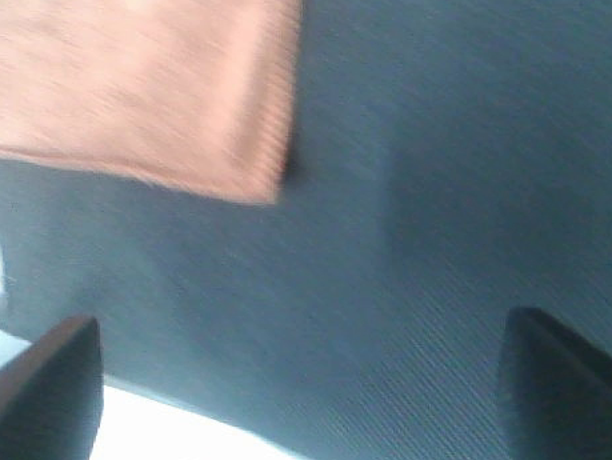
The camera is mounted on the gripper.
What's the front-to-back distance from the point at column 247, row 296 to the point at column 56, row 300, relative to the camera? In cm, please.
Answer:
4.6
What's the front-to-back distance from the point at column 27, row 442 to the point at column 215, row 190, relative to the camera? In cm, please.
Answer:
11.9
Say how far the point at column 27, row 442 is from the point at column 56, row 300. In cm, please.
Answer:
17.9
